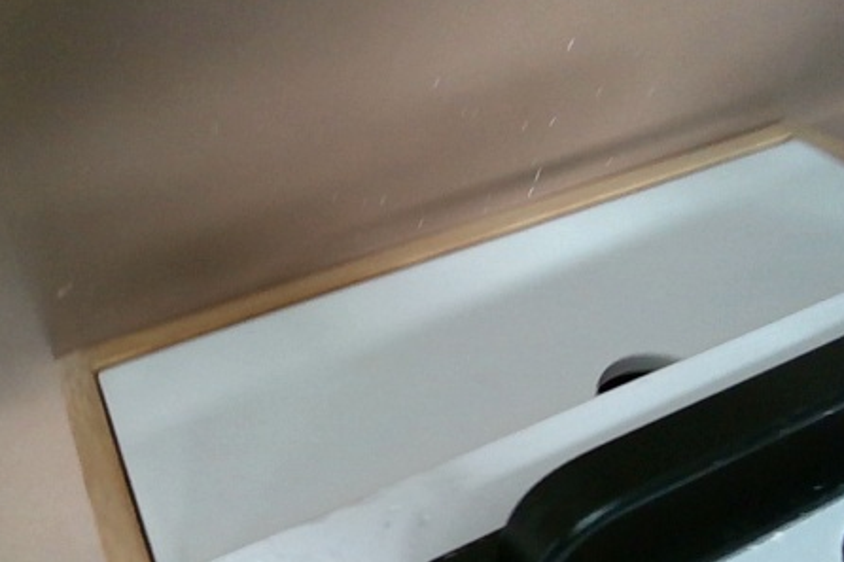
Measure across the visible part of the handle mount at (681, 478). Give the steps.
True size ~ 4.2 cm
Edge pixels: (652, 422), (722, 556)
Size in the image = sqrt((722 - 652)**2 + (556 - 422)**2) = 151 px
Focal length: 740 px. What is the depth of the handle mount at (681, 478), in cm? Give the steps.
Distance from the camera = focal length * true size / size in the image = 740 * 4.2 / 151 = 20.6 cm
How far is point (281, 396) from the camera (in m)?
0.261
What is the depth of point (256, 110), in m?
0.231
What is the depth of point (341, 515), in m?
0.222
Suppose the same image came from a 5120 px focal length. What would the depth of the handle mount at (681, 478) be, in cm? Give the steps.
Distance from the camera = focal length * true size / size in the image = 5120 * 4.2 / 151 = 142.4 cm
